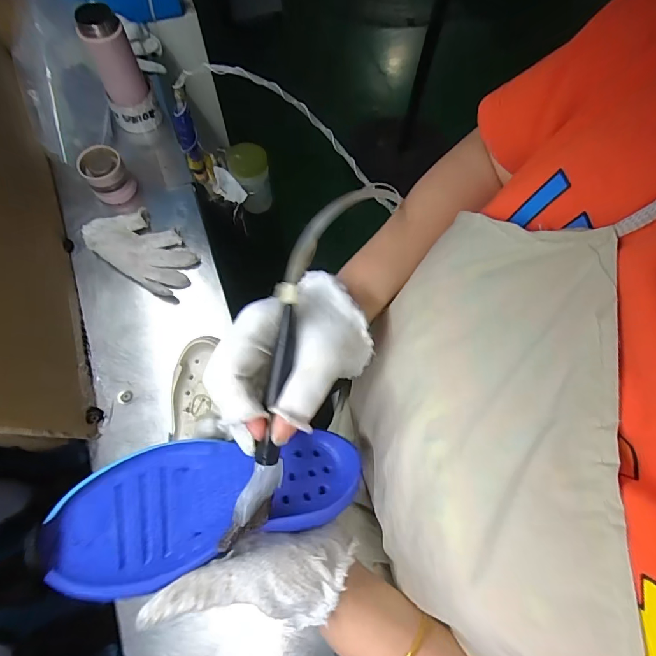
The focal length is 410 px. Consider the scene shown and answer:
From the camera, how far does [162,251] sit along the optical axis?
25.80 inches

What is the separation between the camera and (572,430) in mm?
168

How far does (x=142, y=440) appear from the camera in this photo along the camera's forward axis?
56.7 centimetres

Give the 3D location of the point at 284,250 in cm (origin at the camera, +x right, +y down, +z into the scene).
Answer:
(-11.4, -20.2, 106.6)

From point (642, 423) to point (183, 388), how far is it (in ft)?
1.747

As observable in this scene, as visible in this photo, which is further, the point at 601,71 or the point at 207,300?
the point at 207,300

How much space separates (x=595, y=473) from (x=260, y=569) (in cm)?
19.6

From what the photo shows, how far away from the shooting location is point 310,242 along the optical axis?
252mm

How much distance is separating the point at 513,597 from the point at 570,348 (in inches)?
4.32

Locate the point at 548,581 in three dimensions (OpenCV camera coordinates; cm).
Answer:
(9.0, 10.4, 16.7)

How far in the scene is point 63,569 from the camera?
0.222 m

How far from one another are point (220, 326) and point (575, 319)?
534 millimetres

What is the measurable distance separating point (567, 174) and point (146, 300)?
1.981 feet

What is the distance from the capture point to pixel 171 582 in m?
0.238

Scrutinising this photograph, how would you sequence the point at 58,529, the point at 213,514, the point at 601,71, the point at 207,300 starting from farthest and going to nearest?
the point at 207,300 > the point at 213,514 > the point at 58,529 > the point at 601,71

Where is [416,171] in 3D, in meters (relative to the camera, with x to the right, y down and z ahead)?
(0.412, -0.725, 1.898)

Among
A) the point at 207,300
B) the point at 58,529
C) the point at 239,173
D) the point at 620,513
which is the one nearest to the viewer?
the point at 620,513

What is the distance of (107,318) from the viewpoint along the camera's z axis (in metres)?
0.629

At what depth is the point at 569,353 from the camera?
0.176 meters

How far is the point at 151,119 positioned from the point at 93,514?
2.330ft

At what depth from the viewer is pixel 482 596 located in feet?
0.617

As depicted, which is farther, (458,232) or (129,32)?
(129,32)

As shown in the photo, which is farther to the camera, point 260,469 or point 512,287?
point 260,469
